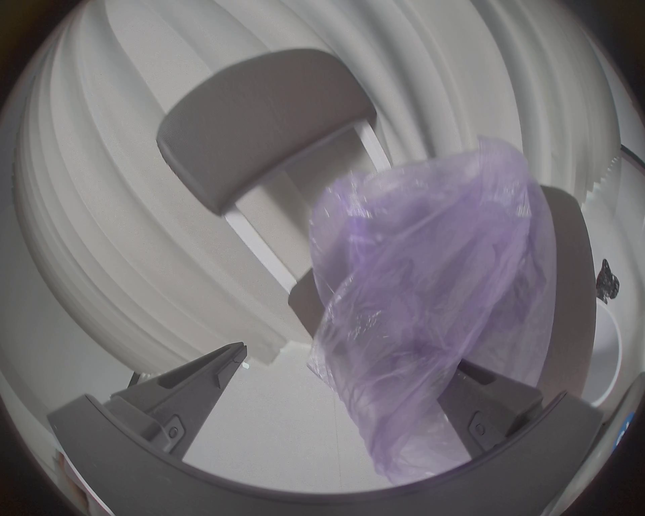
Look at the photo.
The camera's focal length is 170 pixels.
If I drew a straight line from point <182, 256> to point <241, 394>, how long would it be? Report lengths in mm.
678

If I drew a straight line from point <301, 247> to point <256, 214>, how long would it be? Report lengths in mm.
147

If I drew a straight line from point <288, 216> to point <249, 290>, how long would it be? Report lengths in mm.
246

